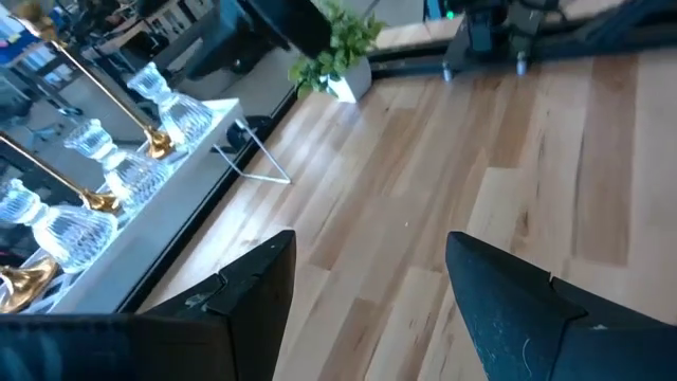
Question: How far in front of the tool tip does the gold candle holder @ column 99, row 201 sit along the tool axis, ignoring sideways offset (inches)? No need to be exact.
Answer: 10 inches

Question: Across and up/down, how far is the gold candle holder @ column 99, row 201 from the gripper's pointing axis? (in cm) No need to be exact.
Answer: left 28 centimetres and down 8 centimetres

